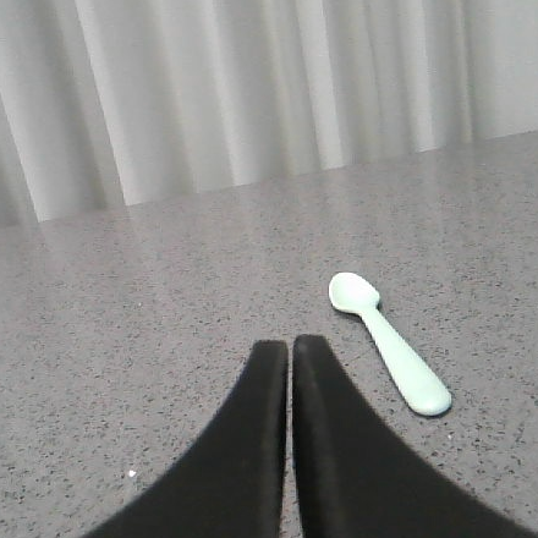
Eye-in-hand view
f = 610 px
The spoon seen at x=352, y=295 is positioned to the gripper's right.
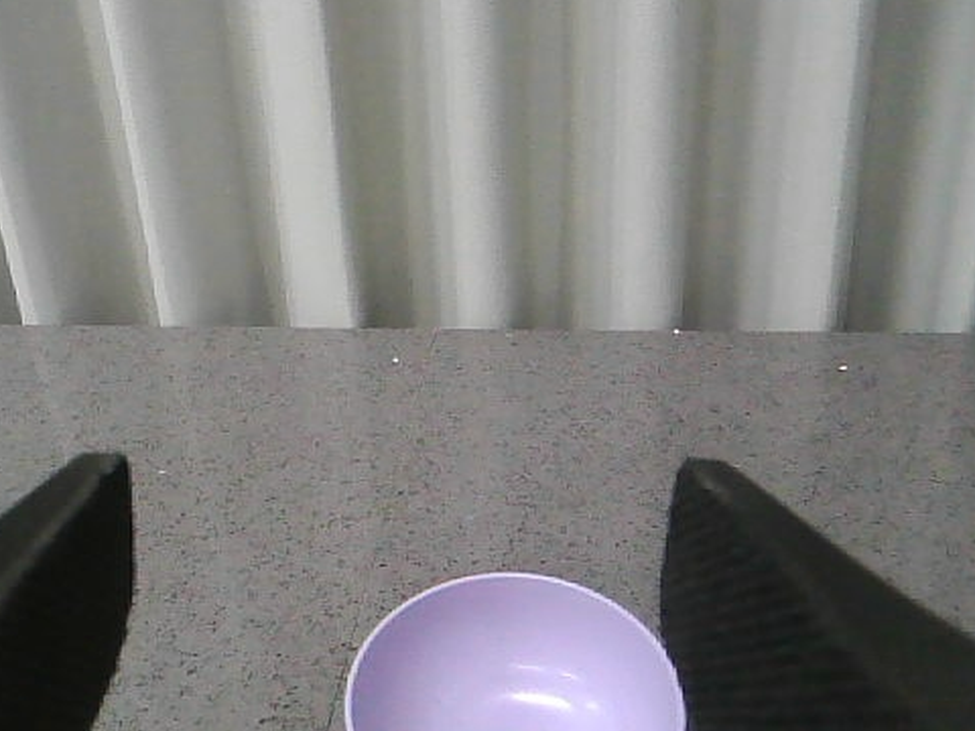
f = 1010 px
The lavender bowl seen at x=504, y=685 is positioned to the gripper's right.
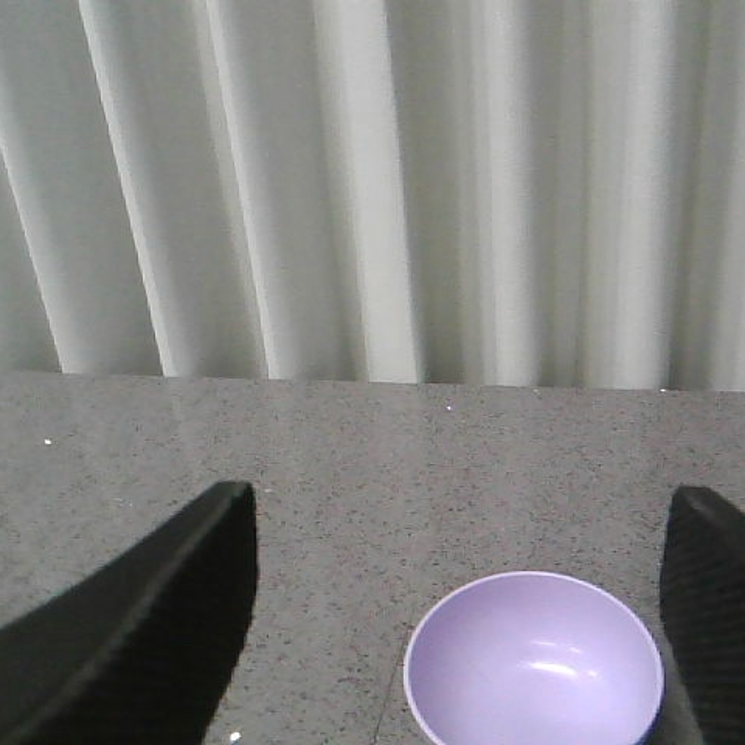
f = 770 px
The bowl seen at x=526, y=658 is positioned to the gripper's right.
